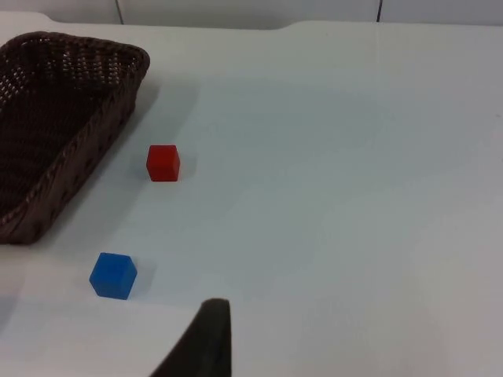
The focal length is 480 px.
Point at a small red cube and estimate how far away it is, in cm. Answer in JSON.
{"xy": [163, 160], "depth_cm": 51.7}
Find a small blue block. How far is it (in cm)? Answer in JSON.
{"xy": [112, 276], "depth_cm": 42.3}
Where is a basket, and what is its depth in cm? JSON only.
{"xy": [68, 86], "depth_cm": 63.5}
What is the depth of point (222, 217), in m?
0.500
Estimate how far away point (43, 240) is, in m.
0.488
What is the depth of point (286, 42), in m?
0.705
